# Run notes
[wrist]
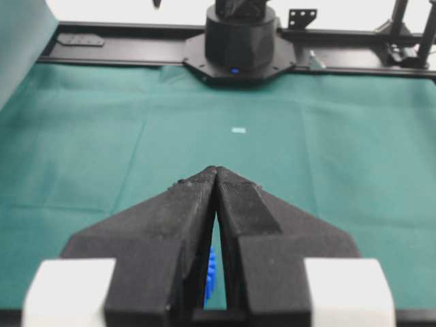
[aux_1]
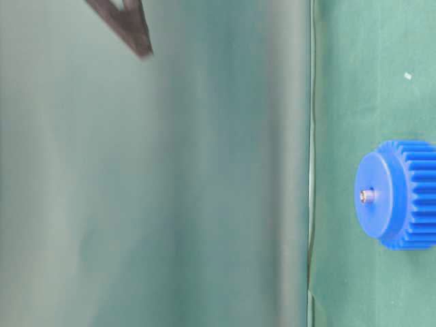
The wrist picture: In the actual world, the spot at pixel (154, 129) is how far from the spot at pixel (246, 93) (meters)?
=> 0.178 m
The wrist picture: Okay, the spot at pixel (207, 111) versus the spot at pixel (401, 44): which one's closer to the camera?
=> the spot at pixel (207, 111)
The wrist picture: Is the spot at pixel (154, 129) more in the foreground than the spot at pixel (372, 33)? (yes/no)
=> yes
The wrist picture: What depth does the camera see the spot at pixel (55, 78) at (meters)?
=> 0.715 m
